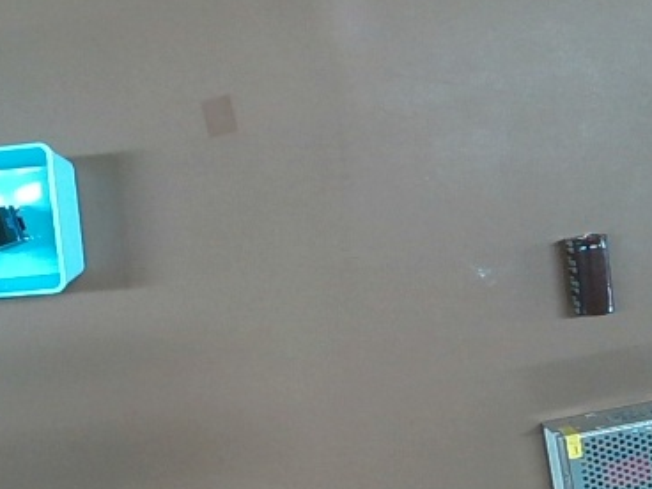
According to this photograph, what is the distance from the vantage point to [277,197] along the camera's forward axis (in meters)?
0.554

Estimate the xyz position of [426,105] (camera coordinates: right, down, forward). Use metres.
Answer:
(0.077, -0.109, 0.555)

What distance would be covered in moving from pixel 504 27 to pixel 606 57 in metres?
0.083

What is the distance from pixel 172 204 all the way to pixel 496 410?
1.029ft

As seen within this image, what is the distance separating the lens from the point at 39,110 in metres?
0.543

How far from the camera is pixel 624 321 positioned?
57.1 centimetres

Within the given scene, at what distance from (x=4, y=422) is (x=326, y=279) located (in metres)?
0.300

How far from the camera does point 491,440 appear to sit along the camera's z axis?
1.873 ft

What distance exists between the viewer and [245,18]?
1.792 feet

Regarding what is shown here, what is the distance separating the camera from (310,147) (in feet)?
1.816

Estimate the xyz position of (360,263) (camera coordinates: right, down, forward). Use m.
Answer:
(0.027, 0.016, 0.560)

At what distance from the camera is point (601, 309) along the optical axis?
54.4 centimetres

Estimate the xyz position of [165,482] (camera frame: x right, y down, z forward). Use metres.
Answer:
(-0.136, 0.202, 0.562)

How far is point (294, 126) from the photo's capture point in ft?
1.812

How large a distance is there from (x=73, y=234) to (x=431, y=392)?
315 millimetres

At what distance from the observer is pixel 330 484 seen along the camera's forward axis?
56.7cm

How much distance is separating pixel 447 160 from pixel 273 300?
17.8 cm

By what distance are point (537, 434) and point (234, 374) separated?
254 millimetres
